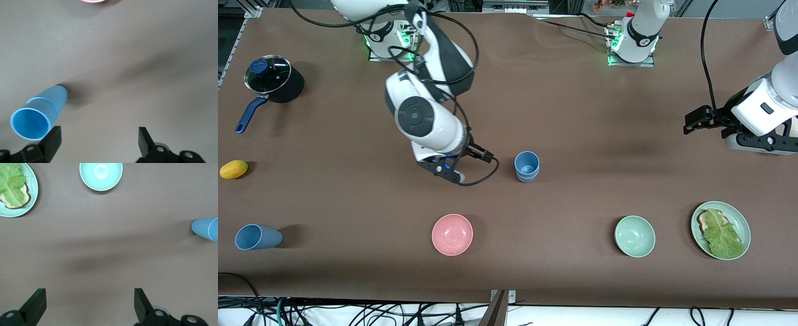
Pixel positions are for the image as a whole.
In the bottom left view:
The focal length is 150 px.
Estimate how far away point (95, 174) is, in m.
0.508
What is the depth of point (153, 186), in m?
0.532
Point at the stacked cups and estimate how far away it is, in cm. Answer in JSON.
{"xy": [209, 229], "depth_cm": 46.2}
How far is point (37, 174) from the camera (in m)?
0.507
